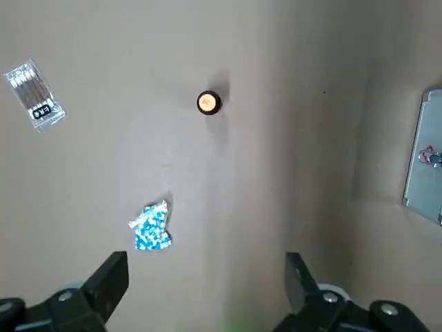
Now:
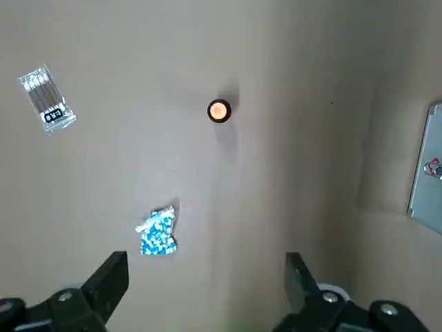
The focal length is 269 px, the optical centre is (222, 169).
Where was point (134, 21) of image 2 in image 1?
[120, 13]
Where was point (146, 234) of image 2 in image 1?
[140, 229]
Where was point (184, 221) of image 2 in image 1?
[178, 216]
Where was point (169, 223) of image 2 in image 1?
[162, 217]
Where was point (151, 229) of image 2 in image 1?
[145, 224]
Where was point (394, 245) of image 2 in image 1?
[390, 235]
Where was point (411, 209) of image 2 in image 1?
[406, 199]
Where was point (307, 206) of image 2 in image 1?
[301, 198]
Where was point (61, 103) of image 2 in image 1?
[49, 99]
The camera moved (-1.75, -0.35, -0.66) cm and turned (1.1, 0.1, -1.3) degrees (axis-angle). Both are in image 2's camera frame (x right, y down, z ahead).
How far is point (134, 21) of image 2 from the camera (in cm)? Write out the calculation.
In image 1: (120, 13)
Lens distortion: small
Without the rotation = (120, 13) rotated by (-1.1, -0.1, 1.3) degrees = (124, 17)
Parallax in x = 124 - 134 = -10 px
Pixels from centre = 124 - 222 = -98 px
Depth = (focal length × move right - pixels from centre × move ahead) / parallax = (269 × (-1.75) - (-98) × (-0.66)) / (-10) = (-470.75 - 64.68) / (-10) = -535.43 / (-10) = 53.5 cm
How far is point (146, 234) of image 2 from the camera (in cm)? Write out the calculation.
In image 1: (140, 229)
Lens distortion: small
Without the rotation = (140, 229) rotated by (-1.1, -0.1, 1.3) degrees = (138, 233)
Parallax in x = 138 - 146 = -8 px, too small to triangulate
Depth ≈ 61.3 cm
